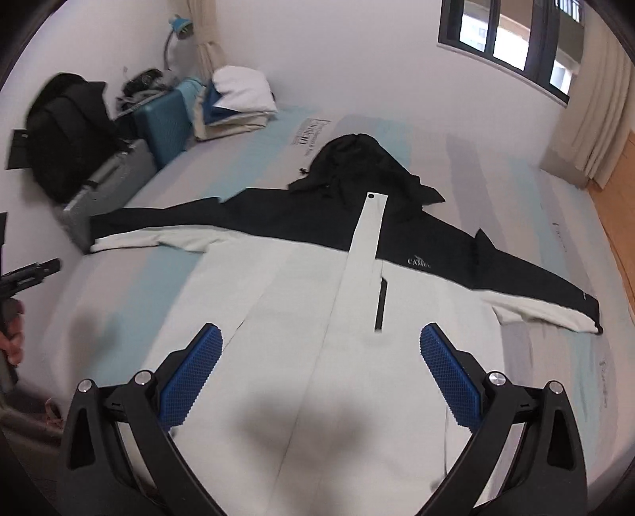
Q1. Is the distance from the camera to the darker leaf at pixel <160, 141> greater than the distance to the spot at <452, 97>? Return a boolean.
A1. no darker leaf visible

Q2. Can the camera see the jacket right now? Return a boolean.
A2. true

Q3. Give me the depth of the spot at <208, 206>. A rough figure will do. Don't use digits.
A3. twenty-two inches

